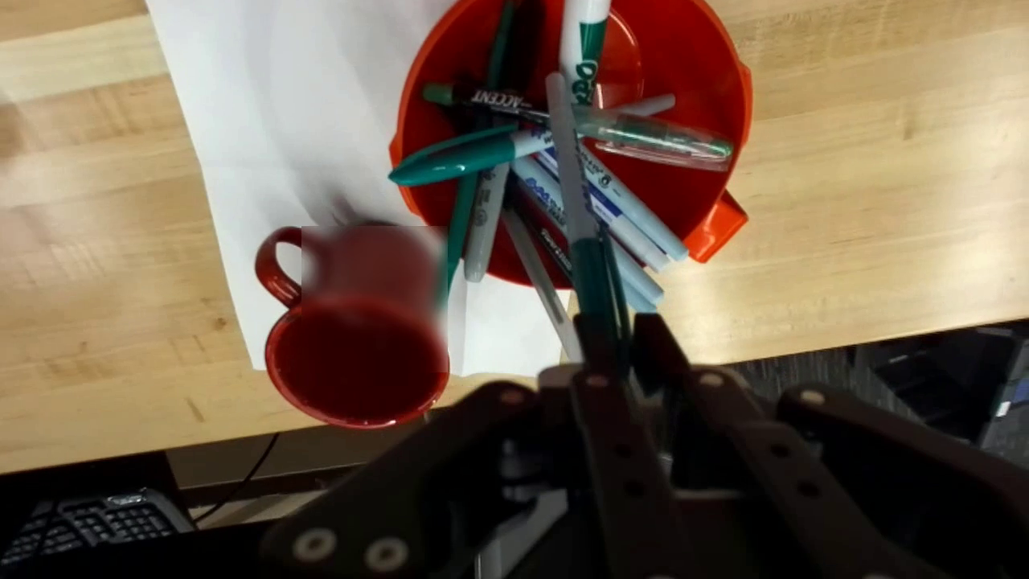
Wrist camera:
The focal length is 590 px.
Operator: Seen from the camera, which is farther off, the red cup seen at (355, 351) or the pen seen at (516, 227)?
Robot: the red cup
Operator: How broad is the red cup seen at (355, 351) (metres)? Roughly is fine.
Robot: 0.08 metres
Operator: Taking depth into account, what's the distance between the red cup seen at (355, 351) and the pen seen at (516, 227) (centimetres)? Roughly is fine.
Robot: 14 centimetres
